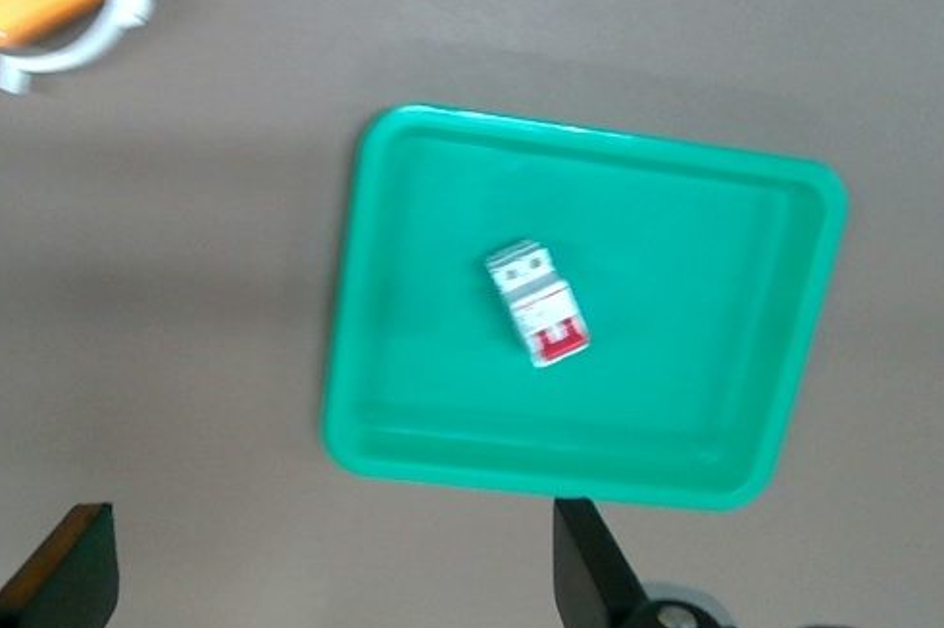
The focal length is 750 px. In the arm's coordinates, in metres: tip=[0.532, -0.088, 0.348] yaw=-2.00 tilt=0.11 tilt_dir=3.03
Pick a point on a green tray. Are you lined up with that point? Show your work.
Green tray: at (693, 250)
Going straight down, the gripper lands at: (344, 217)
Error right in the picture ~ 0.244 m
Error up in the picture ~ -0.028 m
Picture right, in the arm's axes = (cos(yaw), sin(yaw)) = (cos(-2.00), sin(-2.00)) = (-0.416, -0.909)
Picture up, in the arm's axes = (-sin(yaw), cos(yaw)) = (0.909, -0.416)
Move = error right * picture right + error up * picture up = 0.244 * (-0.416, -0.909) + (-0.028) * (0.909, -0.416) = (-0.127, -0.210) m
New position = tip + move = (0.532, -0.088) + (-0.127, -0.210) = (0.405, -0.298) m
Distance to move = sqrt((-0.127)**2 + (-0.210)**2) = 0.245 m
Lined up (within 0.02 m)? 0.245 >= 0.02, so no
